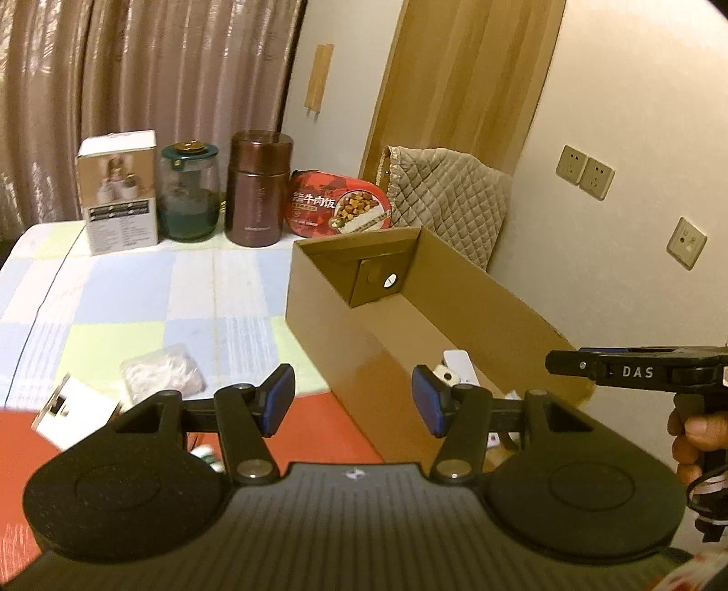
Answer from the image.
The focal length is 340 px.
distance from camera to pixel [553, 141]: 0.772 m
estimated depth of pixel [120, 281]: 0.437 m
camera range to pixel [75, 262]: 0.432 m
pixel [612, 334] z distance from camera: 0.678 m
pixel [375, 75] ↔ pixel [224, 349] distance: 0.631 m
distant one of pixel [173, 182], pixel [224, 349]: pixel [173, 182]
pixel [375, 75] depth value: 0.640 m
